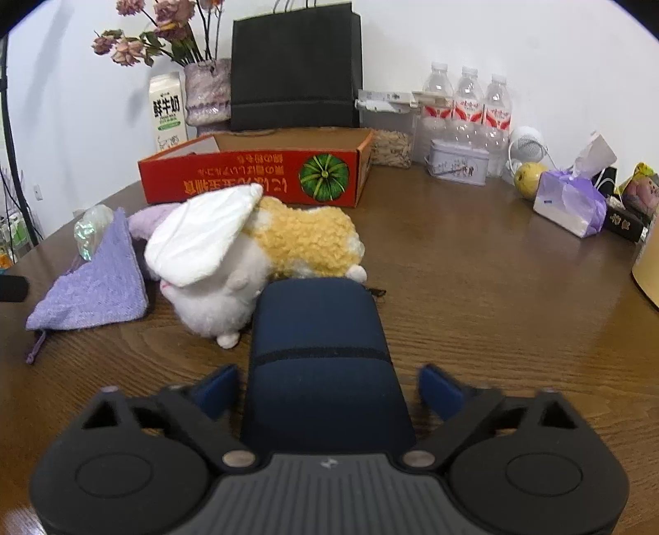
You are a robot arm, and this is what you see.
How far away does pixel column 126, row 367 sit from the point where this was shot, in mm? Reply in plain English. Looking through the camera, pixel column 126, row 367 is about 159 millimeters away.
How far is pixel column 223, row 196 from me, looking through this camera, in mm? Reply in plain English. From the look of it, pixel column 223, row 196 is 203 millimeters from the camera.
Can you tell how far pixel column 390, row 129 is from the camera, in mm? Reply in plain English. In camera coordinates, pixel column 390, row 129 has a depth of 490 millimeters.
From the camera, how far is pixel column 569, row 234, in mm? Reply in plain English. Along the camera's viewing axis, pixel column 569, row 234 is 330 millimeters out.
